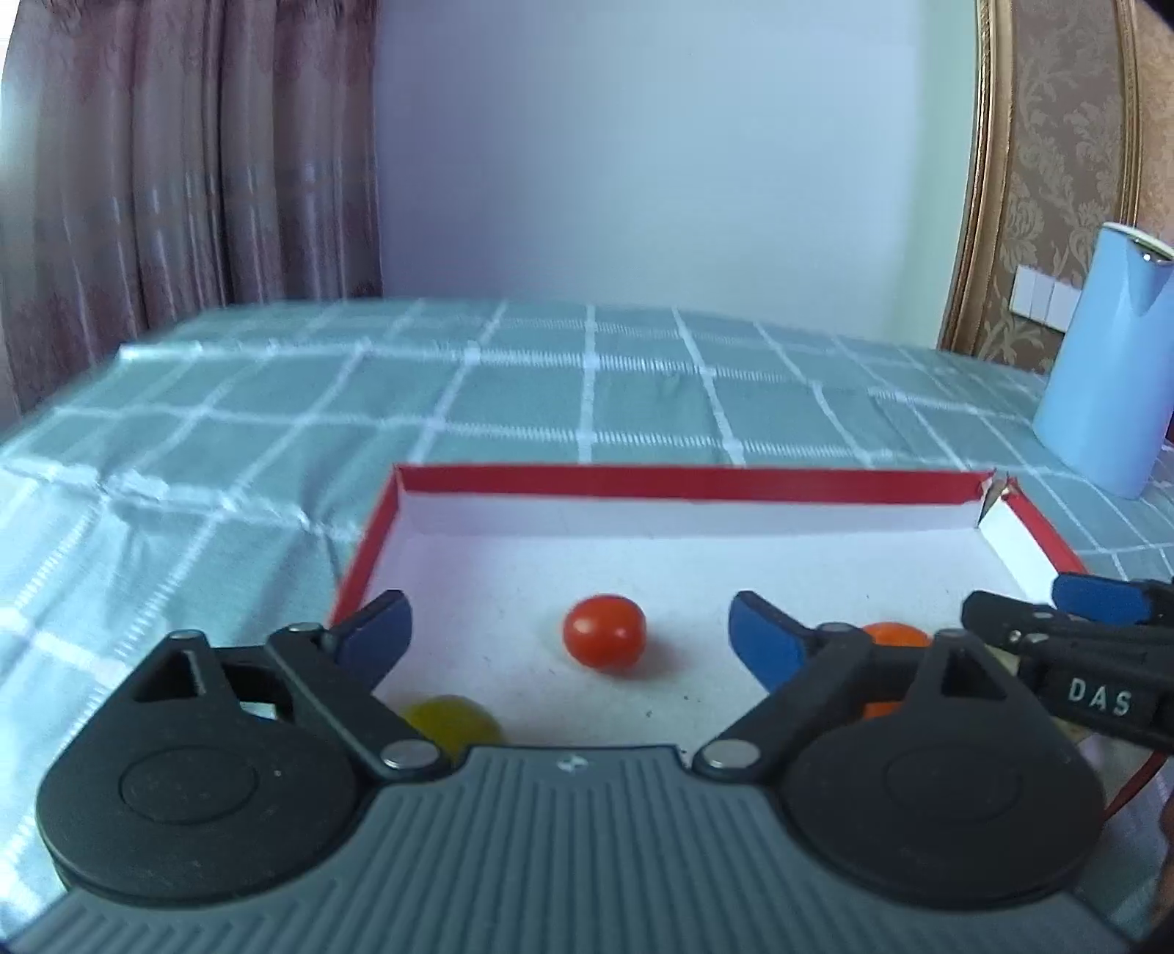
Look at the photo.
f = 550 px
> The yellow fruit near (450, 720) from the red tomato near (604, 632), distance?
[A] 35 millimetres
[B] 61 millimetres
B
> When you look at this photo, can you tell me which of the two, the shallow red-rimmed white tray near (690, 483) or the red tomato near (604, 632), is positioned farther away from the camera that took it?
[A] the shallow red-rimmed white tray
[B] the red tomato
A
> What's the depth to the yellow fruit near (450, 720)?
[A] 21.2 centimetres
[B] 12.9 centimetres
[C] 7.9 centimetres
B
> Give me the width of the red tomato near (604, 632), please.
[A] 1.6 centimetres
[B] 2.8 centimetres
B
